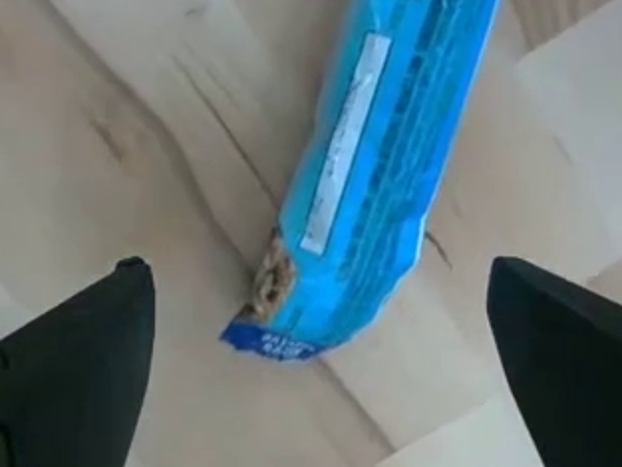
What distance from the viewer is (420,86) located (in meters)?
0.124

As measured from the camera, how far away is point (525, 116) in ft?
0.489

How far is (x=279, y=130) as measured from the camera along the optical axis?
0.489ft

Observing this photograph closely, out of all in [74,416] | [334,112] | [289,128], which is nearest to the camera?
[74,416]

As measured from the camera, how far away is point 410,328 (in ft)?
0.535

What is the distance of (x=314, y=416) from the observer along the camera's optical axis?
170 millimetres

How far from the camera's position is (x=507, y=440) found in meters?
0.172

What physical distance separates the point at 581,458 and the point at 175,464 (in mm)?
116

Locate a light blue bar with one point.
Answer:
(410, 66)

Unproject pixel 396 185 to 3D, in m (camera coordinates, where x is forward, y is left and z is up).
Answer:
(0.131, -0.017, 0.010)

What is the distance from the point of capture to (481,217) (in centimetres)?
15.6

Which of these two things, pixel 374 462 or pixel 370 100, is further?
pixel 374 462

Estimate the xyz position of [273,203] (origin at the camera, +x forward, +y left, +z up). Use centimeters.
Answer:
(15.4, 0.9, 0.7)

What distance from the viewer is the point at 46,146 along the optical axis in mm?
150

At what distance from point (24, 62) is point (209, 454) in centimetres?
10.8

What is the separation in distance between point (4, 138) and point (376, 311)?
0.096 metres

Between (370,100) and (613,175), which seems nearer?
(370,100)

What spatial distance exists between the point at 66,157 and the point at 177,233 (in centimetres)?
3.2
